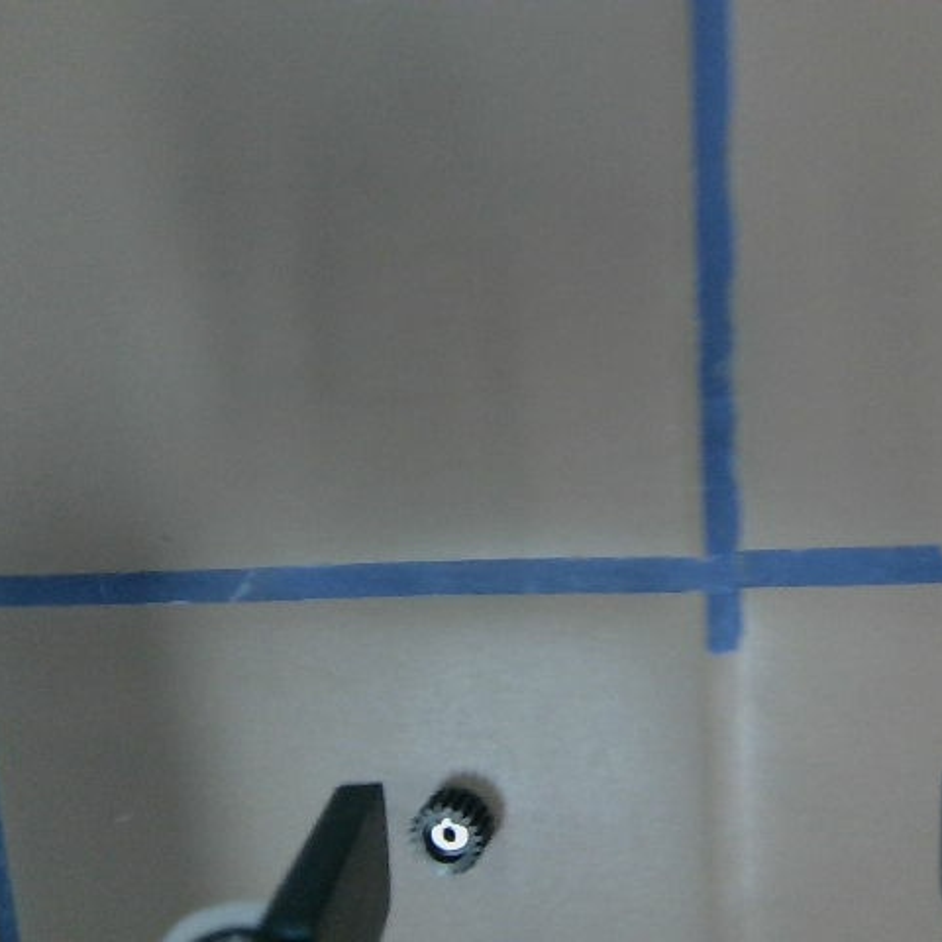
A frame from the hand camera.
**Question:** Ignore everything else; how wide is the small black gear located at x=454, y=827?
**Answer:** 2.1 cm.

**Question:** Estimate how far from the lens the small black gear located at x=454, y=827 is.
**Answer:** 26.3 cm.

